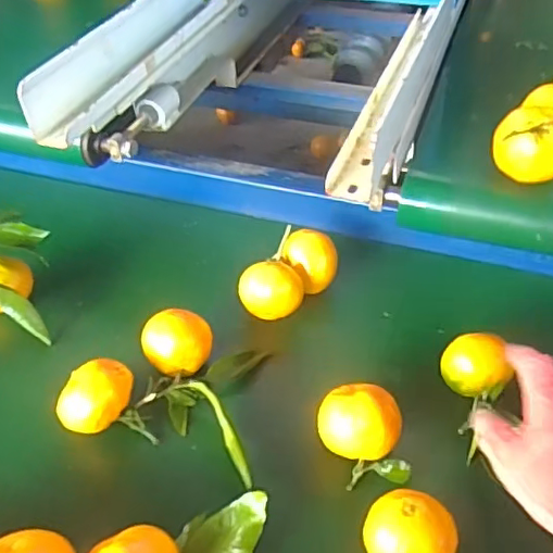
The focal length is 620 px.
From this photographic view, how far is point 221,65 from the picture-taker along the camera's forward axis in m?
0.815

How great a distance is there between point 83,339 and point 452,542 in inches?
14.84

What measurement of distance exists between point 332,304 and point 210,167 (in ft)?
0.759

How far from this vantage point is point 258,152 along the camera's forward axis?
160.2 cm

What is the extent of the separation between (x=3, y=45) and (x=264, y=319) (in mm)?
720

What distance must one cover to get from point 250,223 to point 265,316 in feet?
0.574

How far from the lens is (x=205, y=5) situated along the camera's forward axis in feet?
2.367

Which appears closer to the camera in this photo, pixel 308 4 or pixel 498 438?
pixel 498 438

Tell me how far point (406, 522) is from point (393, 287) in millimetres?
281

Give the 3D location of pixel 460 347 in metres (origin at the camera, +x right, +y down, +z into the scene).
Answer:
(0.158, 0.061, 0.540)

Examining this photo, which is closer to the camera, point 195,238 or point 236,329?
point 236,329

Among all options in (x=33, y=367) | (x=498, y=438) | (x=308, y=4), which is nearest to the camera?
(x=498, y=438)

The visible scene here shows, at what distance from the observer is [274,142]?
1.620 metres

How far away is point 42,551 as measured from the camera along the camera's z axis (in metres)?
0.414

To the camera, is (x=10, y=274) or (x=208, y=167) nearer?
(x=10, y=274)

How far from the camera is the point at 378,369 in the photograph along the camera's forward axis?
60.3 cm

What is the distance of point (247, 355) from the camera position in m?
0.586

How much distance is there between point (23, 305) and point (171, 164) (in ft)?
0.809

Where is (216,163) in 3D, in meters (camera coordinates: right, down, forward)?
(-0.072, -0.136, 0.747)

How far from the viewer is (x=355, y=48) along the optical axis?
3.524ft

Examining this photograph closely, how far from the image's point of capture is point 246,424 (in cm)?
53.7

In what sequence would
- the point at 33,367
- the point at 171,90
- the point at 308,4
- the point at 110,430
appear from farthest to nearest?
the point at 308,4
the point at 171,90
the point at 33,367
the point at 110,430

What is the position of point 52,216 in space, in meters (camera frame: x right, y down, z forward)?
(-0.279, -0.075, 0.773)
